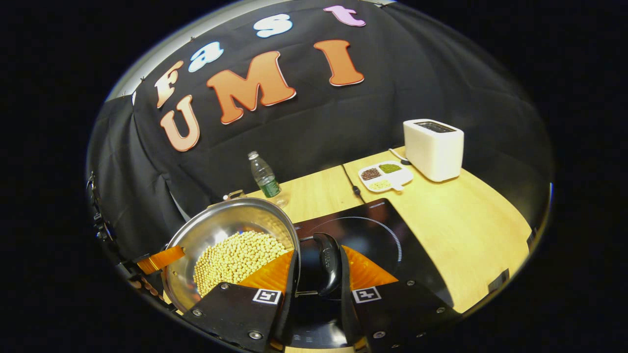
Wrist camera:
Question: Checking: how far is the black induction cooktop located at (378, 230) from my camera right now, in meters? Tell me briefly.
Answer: Close to 0.264 meters.

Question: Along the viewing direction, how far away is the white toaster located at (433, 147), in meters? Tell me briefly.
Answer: About 0.304 meters.

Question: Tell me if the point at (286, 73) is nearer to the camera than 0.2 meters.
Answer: No

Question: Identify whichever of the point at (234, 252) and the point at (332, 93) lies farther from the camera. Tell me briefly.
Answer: Looks like the point at (332, 93).

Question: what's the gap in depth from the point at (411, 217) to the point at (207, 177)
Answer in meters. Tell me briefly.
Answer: About 0.405 meters further away.

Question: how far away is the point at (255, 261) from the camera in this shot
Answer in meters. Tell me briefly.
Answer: Estimated at 0.186 meters.

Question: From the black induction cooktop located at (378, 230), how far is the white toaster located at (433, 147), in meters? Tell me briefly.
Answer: Roughly 0.275 meters.

